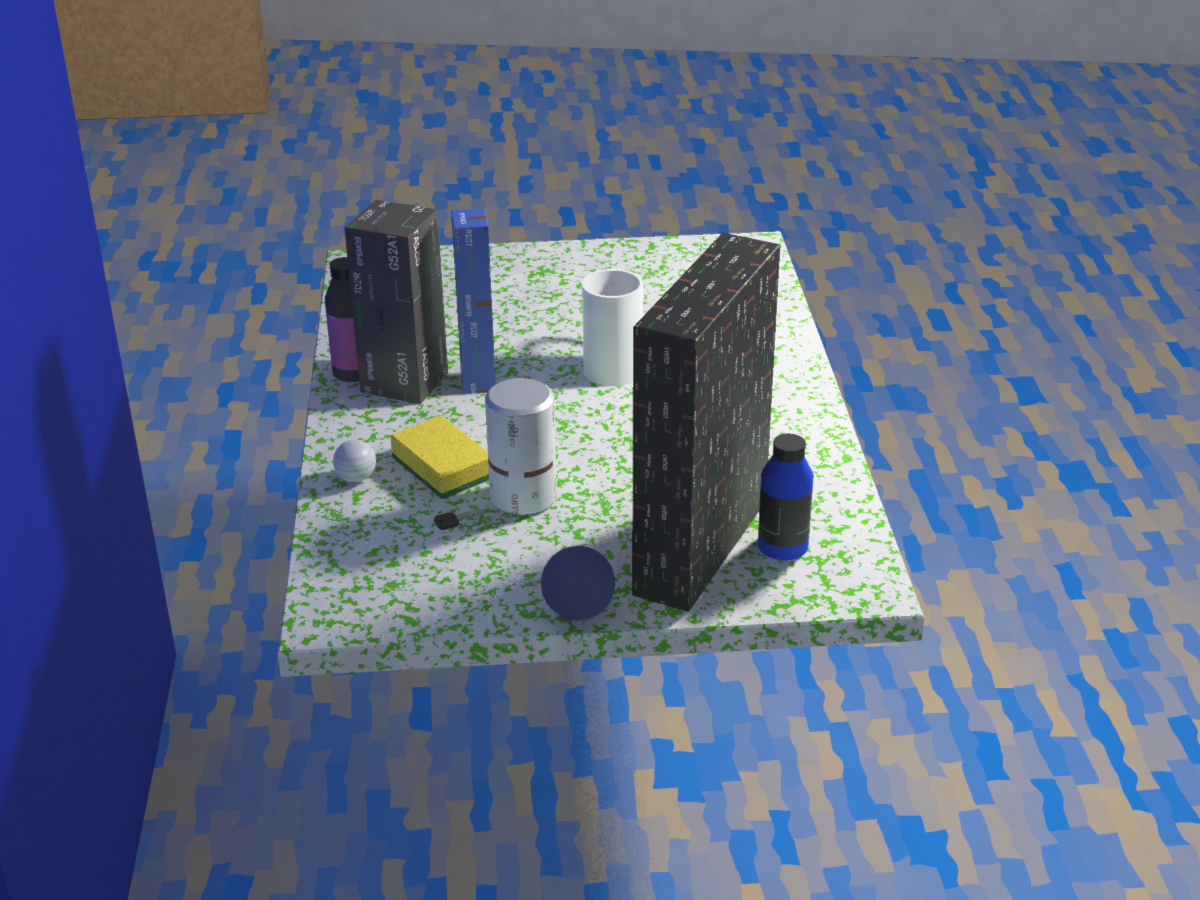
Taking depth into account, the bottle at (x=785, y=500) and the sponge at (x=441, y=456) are 1.2 feet apart.
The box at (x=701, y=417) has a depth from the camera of 4.8 feet.
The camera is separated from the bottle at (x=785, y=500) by 5.2 feet.
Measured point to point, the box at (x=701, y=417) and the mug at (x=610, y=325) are 1.3 feet apart.
